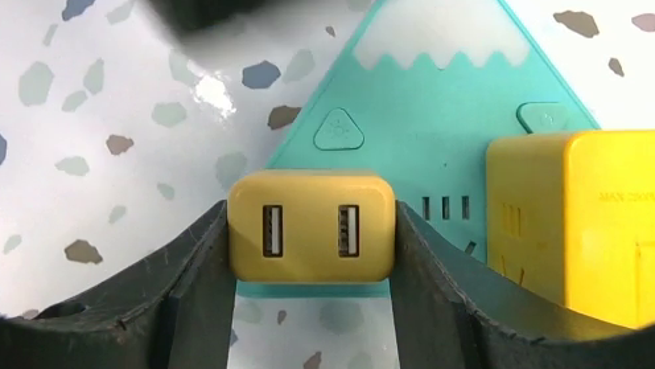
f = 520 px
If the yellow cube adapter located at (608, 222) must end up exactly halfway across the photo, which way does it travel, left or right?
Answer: Left
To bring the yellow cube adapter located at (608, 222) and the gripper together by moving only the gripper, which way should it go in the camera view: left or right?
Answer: Right
